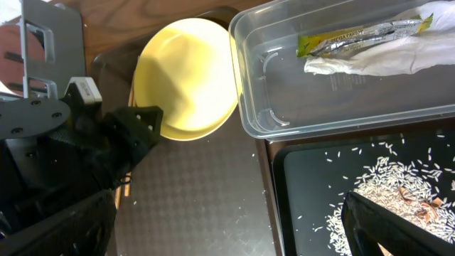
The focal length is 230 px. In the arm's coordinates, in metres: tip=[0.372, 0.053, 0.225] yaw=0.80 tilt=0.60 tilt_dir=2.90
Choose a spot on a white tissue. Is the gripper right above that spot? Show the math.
White tissue: at (405, 55)
Going straight down, the gripper lands at: (282, 165)
Error right in the picture ~ 0.140 m
Error up in the picture ~ 0.127 m
Picture right, in the arm's axes = (cos(yaw), sin(yaw)) = (cos(0.80), sin(0.80)) = (0.697, 0.717)
Picture up, in the arm's axes = (-sin(yaw), cos(yaw)) = (-0.717, 0.697)
Move = error right * picture right + error up * picture up = 0.140 * (0.697, 0.717) + 0.127 * (-0.717, 0.697) = (0.007, 0.189) m
Goal = tip + move = (0.372, 0.053) + (0.007, 0.189) = (0.379, 0.242) m
Distance to move = sqrt(0.007**2 + 0.189**2) = 0.189 m
Lined up (within 0.02 m)? 0.189 >= 0.02, so no
